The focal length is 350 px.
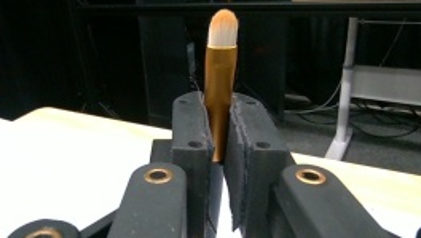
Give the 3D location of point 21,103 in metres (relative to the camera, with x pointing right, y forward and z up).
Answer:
(-0.754, 1.323, 0.063)

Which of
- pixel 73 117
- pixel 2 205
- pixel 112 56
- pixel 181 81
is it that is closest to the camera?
pixel 2 205

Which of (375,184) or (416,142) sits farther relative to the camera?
(416,142)

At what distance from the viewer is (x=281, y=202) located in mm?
72

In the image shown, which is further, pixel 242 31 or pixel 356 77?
pixel 242 31

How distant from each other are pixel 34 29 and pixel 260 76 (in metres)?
1.090

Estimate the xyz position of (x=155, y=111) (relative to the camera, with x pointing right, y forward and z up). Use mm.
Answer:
(-252, 1565, 37)

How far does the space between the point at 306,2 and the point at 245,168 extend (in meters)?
0.975

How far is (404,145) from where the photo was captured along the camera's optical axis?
170.0 cm

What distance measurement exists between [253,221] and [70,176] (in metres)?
0.376

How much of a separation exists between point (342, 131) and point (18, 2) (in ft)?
4.839

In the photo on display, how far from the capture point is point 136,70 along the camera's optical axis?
1.466m

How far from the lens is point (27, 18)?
50.93 inches

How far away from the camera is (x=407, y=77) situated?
1.473 meters

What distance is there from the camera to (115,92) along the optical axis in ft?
5.136

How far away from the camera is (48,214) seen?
0.351m

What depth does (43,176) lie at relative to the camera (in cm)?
41.3

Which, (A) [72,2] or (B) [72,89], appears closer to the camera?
(A) [72,2]

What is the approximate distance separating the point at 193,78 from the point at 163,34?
0.366 metres

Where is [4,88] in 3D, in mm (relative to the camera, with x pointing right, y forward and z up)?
(-779, 1245, 114)

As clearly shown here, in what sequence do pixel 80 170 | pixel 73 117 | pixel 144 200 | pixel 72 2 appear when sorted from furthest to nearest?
pixel 72 2 → pixel 73 117 → pixel 80 170 → pixel 144 200

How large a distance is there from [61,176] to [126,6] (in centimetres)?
96.9

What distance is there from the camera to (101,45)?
4.833ft
